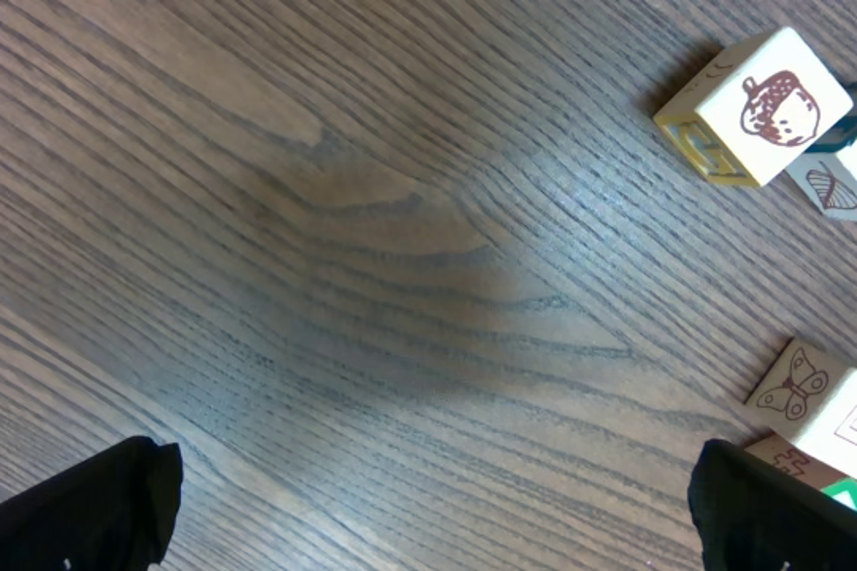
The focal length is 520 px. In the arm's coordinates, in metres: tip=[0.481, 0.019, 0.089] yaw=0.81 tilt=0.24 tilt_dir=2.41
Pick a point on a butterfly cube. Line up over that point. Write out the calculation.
Butterfly cube: at (835, 411)
Going straight down, the gripper lands at: (417, 325)
Offset right in the picture ≈ 0.130 m
Offset up in the picture ≈ -0.018 m
Picture right, in the arm's axes = (cos(yaw), sin(yaw)) = (cos(0.81), sin(0.81)) = (0.689, 0.724)
Picture up, in the arm's axes = (-sin(yaw), cos(yaw)) = (-0.724, 0.689)
Move = offset right × picture right + offset up × picture up = 0.130 × (0.689, 0.724) + (-0.018) × (-0.724, 0.689) = (0.103, 0.082) m
Target = tip + move = (0.481, 0.019) + (0.103, 0.082) = (0.584, 0.101) m
Length of the move = √(0.103² + 0.082²) = 0.132 m
Lined up before moving (within 0.02 m)? 0.132 ≥ 0.02, so no
